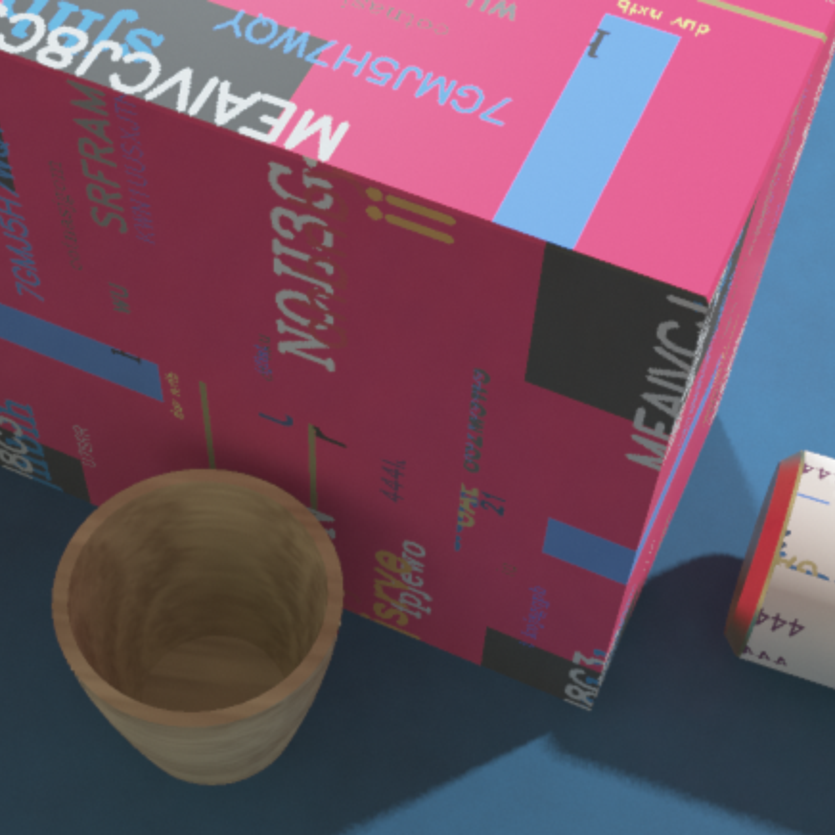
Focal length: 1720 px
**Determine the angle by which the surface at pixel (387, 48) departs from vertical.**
~90°

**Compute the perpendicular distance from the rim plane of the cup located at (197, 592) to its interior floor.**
~58 millimeters

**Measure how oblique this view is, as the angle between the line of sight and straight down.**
~34°

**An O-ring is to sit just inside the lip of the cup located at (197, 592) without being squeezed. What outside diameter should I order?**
~58 millimeters

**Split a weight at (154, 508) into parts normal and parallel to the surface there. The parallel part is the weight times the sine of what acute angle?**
~84°

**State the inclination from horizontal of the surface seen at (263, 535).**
~82°

